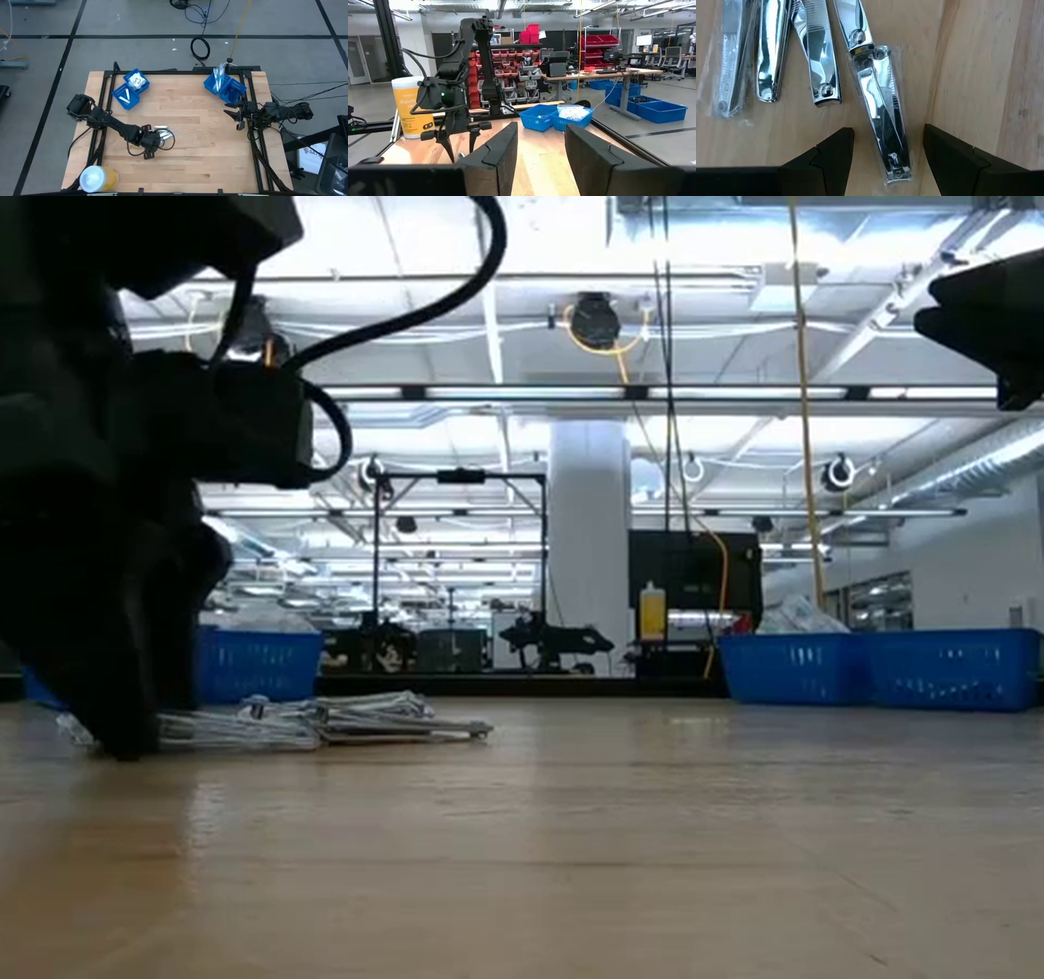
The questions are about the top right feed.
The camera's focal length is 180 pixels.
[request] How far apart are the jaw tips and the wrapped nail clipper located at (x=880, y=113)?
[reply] 1.5cm
